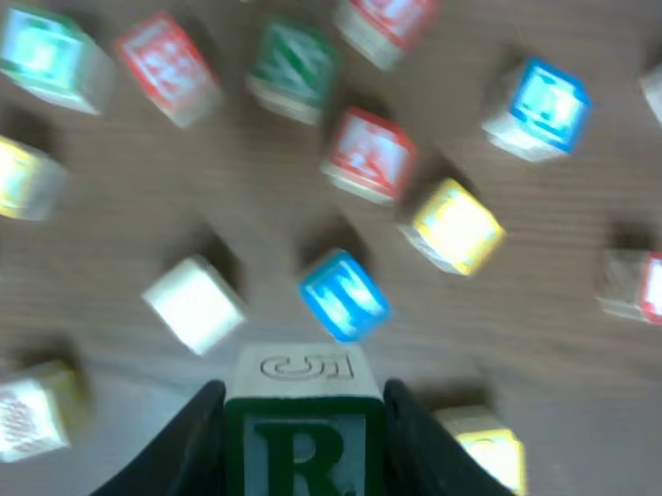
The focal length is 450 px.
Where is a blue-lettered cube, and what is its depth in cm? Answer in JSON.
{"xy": [344, 298], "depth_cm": 21.1}
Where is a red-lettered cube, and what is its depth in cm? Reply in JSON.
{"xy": [368, 164], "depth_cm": 21.0}
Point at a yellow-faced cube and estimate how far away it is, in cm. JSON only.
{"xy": [0, 174], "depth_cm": 19.9}
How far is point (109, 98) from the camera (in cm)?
23.0
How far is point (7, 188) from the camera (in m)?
0.199
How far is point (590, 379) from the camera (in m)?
0.253
